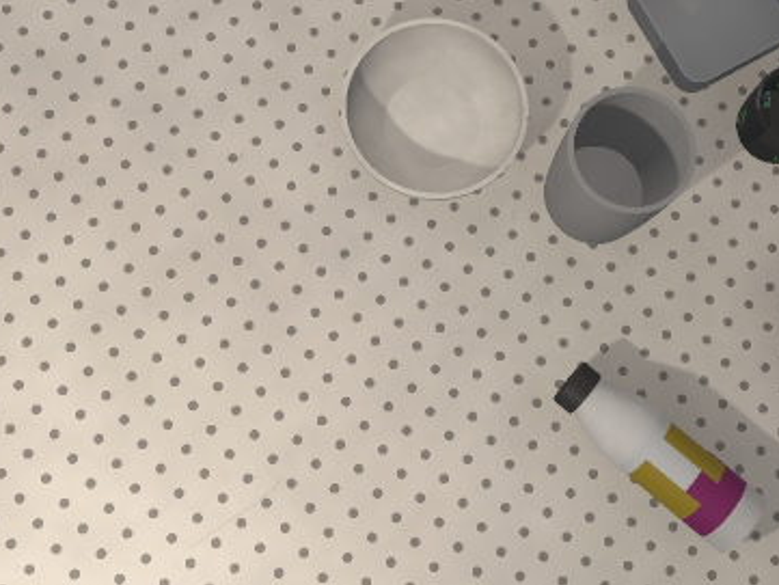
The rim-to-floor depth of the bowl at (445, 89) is 31 mm.
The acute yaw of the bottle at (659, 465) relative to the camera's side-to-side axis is 40 degrees.
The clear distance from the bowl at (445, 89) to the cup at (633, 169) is 21 mm.
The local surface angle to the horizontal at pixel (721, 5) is 0 degrees.
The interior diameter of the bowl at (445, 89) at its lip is 109 mm.
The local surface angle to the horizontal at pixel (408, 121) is 0 degrees.
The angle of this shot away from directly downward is 9 degrees.
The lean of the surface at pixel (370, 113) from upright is 56 degrees.
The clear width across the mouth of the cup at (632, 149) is 66 mm.
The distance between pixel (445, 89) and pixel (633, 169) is 131 mm.
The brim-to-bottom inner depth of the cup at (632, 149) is 98 mm.
